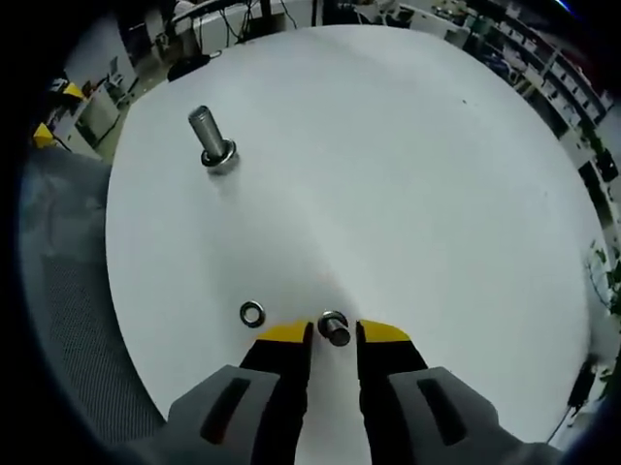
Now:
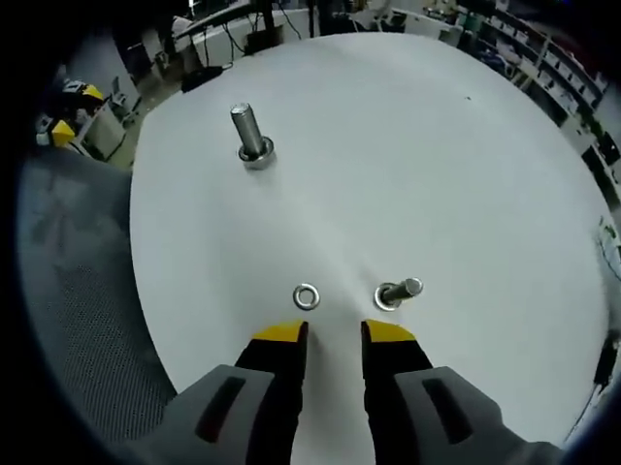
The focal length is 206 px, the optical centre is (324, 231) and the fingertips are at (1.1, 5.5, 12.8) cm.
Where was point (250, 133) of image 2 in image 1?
[211, 137]
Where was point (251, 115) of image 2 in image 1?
[211, 120]
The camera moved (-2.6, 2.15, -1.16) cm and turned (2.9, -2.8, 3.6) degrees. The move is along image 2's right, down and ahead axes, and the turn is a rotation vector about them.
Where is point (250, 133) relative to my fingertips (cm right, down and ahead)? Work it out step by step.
Same point in image 1: (211, 137)
Lens distortion: too large to triangulate
Estimated depth ≈ 15.4 cm
Right of the camera ≈ -6.4 cm
Down from the camera ≈ -8.5 cm
From the fingertips = (right, down, depth) − fingertips = (-6.4, -8.5, 15.4) − (1.1, 5.5, 12.8) = (-7.5, -14.0, 2.6) cm
Would the fingertips close on that exact spot? no
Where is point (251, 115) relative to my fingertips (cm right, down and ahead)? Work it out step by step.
Same point in image 1: (211, 120)
Lens distortion: too large to triangulate
Estimated depth ≈ 14.1 cm
Right of the camera ≈ -6.0 cm
Down from the camera ≈ -9.5 cm
From the fingertips = (right, down, depth) − fingertips = (-6.0, -9.5, 14.1) − (1.1, 5.5, 12.8) = (-7.1, -15.0, 1.3) cm
Would the fingertips close on that exact spot? no
